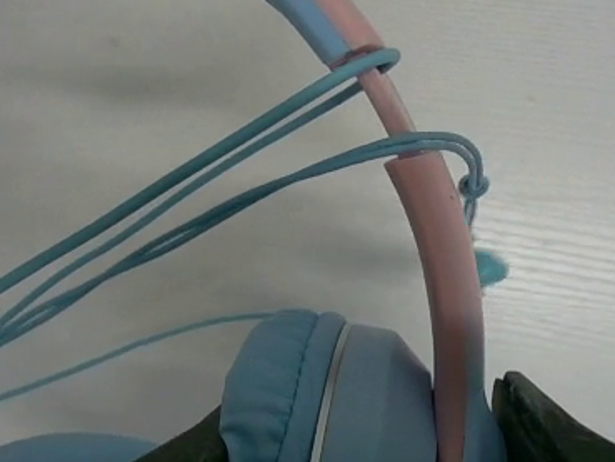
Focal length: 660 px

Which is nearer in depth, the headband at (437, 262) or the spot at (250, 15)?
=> the headband at (437, 262)
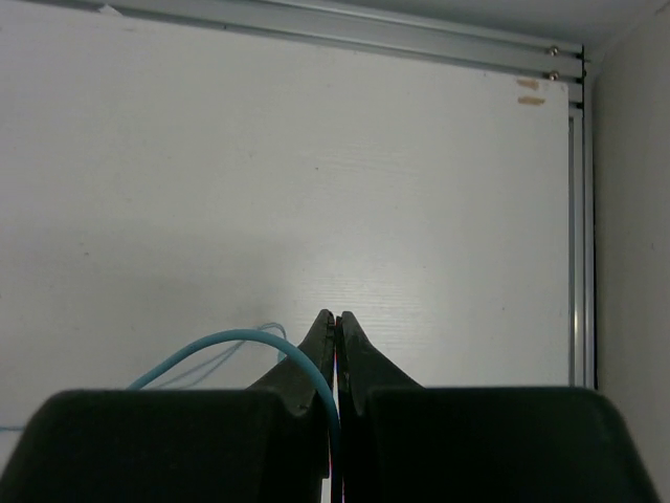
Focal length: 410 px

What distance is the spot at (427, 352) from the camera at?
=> The camera is 390 millimetres from the spot at (427, 352).
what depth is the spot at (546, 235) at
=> Maybe 423 millimetres.
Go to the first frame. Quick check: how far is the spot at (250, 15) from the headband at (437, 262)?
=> I'd say 233 millimetres.
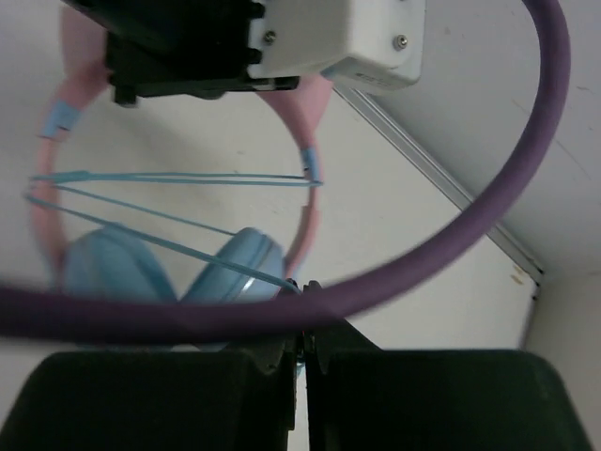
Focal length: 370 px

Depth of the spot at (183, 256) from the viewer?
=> The camera is 414 millimetres from the spot at (183, 256).
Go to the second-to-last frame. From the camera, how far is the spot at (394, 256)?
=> Roughly 392 millimetres from the viewpoint.
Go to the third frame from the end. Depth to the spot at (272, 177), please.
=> It's roughly 308 millimetres from the lens.
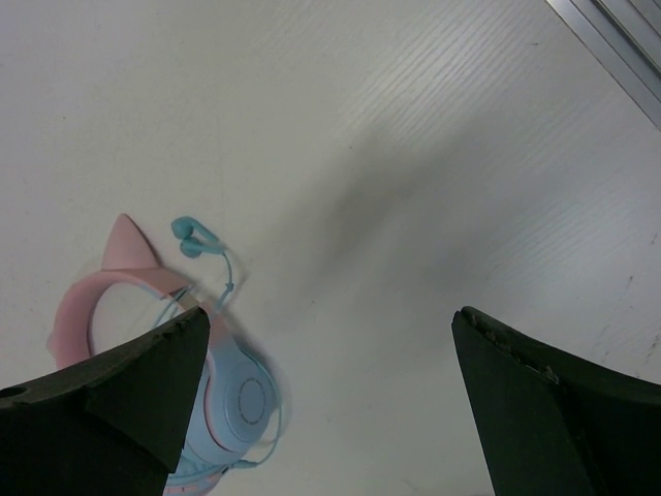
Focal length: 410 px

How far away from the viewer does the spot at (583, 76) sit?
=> Somewhere near 221 millimetres.
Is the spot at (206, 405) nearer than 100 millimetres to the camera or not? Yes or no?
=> no
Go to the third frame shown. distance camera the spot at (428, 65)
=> Somewhere near 529 millimetres.
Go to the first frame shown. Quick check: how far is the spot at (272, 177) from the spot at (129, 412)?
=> roughly 128 millimetres
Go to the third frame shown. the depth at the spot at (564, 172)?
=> It's roughly 550 millimetres from the lens.
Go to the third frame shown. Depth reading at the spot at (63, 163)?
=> Somewhere near 380 millimetres.
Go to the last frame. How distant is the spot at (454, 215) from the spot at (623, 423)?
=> ~207 millimetres
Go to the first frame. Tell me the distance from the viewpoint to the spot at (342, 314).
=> That's 303 millimetres.
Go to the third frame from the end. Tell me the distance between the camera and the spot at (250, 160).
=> The depth is 376 millimetres.
